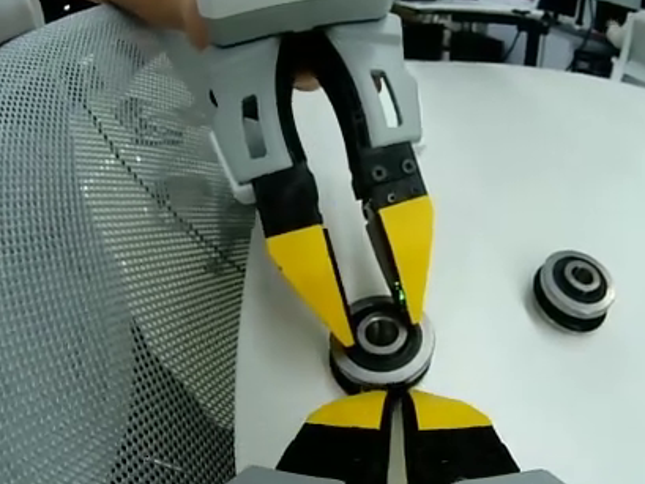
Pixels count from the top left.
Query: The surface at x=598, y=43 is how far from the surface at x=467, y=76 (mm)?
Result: That's roughly 1669 mm.
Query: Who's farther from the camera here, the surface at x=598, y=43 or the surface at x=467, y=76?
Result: That's the surface at x=598, y=43.
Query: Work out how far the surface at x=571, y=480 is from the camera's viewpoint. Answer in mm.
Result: I'd estimate 77 mm.
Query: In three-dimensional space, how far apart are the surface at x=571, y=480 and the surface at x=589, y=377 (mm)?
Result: Close to 50 mm.
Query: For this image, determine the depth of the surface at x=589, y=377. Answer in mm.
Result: 105 mm.
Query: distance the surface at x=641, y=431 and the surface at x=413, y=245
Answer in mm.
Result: Looks like 136 mm.
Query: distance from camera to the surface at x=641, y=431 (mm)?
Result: 77 mm.
